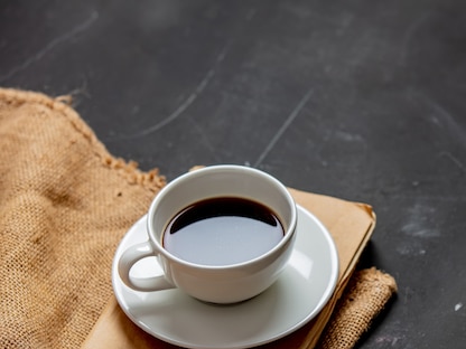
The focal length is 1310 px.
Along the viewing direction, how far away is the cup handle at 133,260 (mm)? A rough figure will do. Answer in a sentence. It's roughly 828 mm from the lens.
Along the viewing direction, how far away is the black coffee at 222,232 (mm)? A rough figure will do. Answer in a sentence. It's roughly 854 mm from the lens.
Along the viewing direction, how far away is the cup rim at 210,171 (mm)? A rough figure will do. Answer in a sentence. It's roughly 865 mm from the lens.
